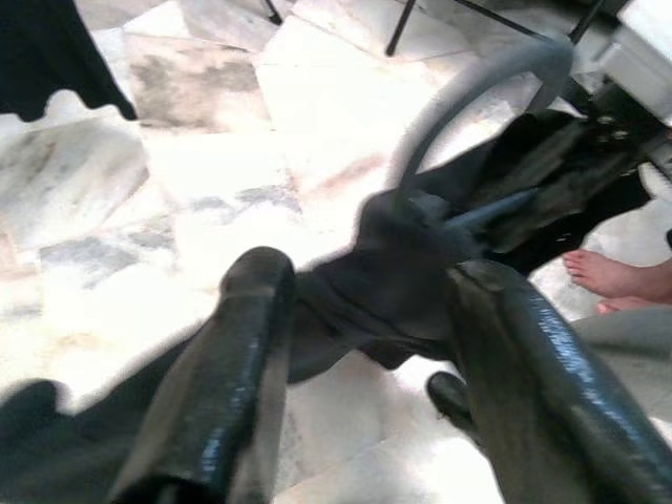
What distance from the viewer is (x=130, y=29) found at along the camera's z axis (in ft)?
3.703

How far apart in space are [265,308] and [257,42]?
4.032 ft

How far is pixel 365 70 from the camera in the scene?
44.64 inches

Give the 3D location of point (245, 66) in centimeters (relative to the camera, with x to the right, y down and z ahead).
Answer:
(-24.5, -48.0, 109.7)

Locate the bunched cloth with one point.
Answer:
(378, 273)

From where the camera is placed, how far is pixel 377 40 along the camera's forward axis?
46.74 inches

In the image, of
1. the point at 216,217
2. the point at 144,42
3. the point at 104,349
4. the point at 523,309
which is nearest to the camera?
the point at 523,309

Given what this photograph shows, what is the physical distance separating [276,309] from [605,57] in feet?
0.572

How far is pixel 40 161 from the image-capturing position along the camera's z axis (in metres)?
0.934

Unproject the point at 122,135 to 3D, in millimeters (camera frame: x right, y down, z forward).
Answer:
(-503, -268, 978)

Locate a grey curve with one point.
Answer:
(473, 95)

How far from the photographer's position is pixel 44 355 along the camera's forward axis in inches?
30.12

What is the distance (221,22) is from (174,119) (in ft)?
1.165

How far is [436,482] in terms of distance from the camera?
2.361 feet

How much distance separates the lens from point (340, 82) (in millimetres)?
1107

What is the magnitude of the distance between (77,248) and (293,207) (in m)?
0.448

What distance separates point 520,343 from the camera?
0.218ft

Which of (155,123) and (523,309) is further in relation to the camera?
(155,123)

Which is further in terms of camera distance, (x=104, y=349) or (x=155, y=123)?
(x=155, y=123)
